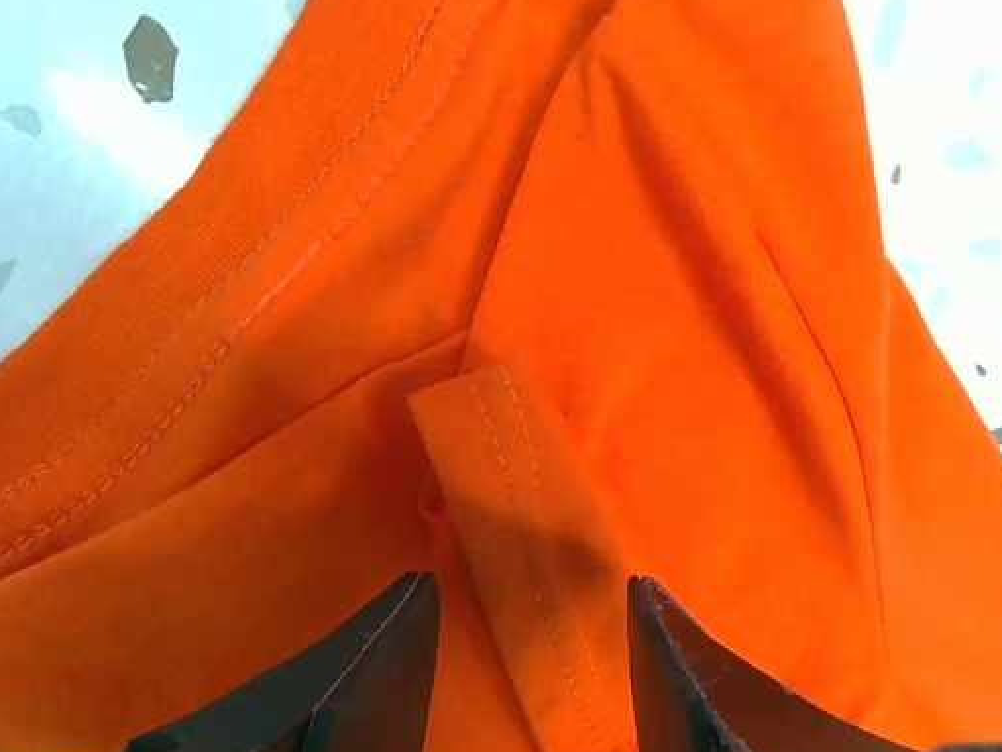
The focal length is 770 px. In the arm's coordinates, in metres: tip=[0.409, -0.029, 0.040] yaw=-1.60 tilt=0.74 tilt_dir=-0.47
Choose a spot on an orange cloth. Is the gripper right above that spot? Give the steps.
Orange cloth: at (523, 303)
Where the gripper would land: (507, 569)
Gap right in the image ≈ 0.006 m
Gap up in the image ≈ 0.055 m
Image right, in the arm's axes = (cos(yaw), sin(yaw)) = (cos(-1.60), sin(-1.60)) = (-0.029, -1.000)
Image up, in the arm's axes = (-sin(yaw), cos(yaw)) = (1.000, -0.029)
Move = gap right × image right + gap up × image up = 0.006 × (-0.029, -1.000) + 0.055 × (1.000, -0.029) = (0.055, -0.008) m
Goal = tip + move = (0.409, -0.029) + (0.055, -0.008) = (0.464, -0.037) m
Distance to move = √(0.055² + (-0.008)²) = 0.056 m
Lined up (within 0.02 m)? 0.056 ≥ 0.02, so no
